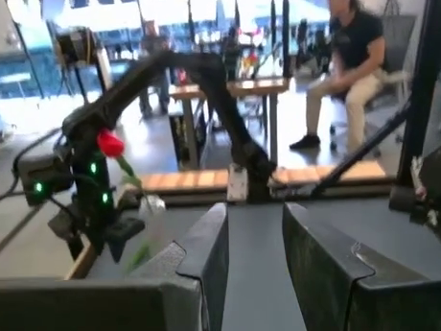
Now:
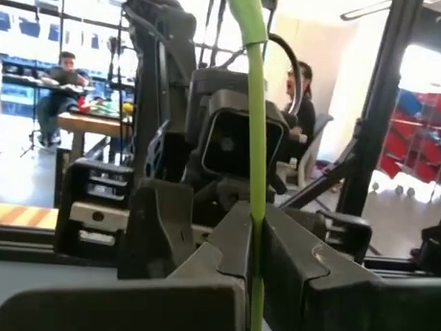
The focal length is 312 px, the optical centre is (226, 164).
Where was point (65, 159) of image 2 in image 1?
[177, 122]
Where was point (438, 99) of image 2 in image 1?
out of view
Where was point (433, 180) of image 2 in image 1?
out of view
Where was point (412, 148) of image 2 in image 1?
out of view
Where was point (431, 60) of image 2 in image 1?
out of view
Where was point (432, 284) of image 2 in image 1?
on the gripper
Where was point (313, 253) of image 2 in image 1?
on the gripper
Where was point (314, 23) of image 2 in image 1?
out of view
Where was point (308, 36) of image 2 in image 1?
out of view
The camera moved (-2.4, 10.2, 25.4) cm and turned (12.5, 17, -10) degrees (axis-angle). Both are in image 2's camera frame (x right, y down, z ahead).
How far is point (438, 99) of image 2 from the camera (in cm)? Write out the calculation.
In image 1: out of view, so can't triangulate
Depth by eye ≈ 401.2 cm
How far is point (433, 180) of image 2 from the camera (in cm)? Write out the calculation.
In image 1: out of view, so can't triangulate
Depth by eye ≈ 407.2 cm
